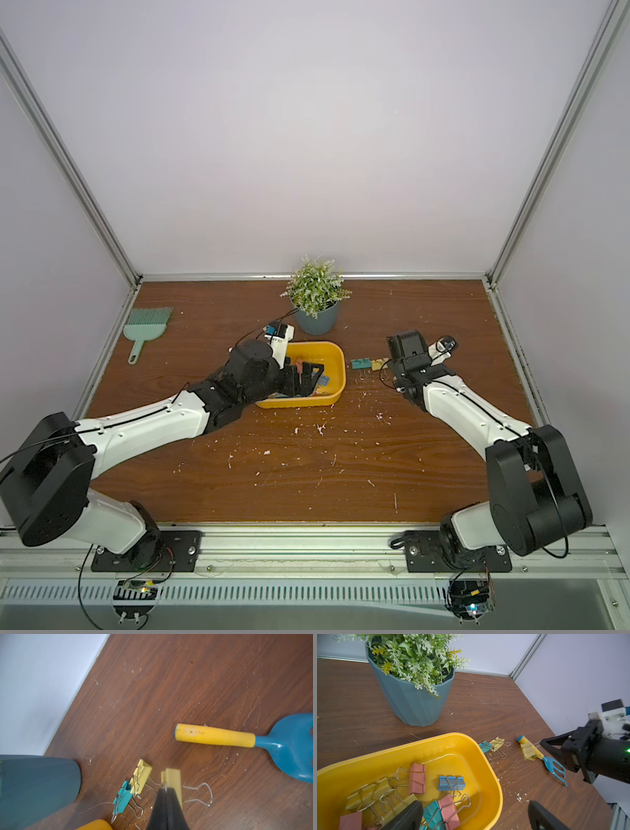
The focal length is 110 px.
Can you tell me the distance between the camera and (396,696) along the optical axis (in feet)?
0.60

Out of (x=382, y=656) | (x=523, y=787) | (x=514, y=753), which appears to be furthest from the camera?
(x=514, y=753)

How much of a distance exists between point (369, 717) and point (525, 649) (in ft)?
2.15

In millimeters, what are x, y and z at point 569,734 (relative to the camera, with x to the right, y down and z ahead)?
(192, -11, 220)

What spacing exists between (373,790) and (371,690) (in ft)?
0.73

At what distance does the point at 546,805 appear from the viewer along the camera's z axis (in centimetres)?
30.1

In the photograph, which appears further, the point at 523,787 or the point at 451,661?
the point at 523,787

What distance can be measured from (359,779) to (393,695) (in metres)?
0.13

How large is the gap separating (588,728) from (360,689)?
0.47m

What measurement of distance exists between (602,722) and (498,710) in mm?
283

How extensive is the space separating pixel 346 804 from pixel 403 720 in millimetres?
157

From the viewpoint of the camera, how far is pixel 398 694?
17.4 cm

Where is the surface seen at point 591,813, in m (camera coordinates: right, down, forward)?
(0.384, 0.220, 0.353)

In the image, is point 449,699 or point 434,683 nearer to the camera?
point 434,683

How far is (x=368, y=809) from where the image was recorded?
169 millimetres

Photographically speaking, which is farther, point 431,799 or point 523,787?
point 523,787

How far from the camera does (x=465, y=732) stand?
1.022 ft

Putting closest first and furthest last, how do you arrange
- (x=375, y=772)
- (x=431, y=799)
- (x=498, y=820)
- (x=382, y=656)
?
1. (x=382, y=656)
2. (x=375, y=772)
3. (x=431, y=799)
4. (x=498, y=820)

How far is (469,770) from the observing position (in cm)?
25.7

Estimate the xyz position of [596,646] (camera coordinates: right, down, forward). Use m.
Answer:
(0.418, -0.297, 0.373)

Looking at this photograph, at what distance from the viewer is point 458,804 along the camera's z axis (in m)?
0.22

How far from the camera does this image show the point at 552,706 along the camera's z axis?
20.07 inches

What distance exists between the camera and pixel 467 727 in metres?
0.32
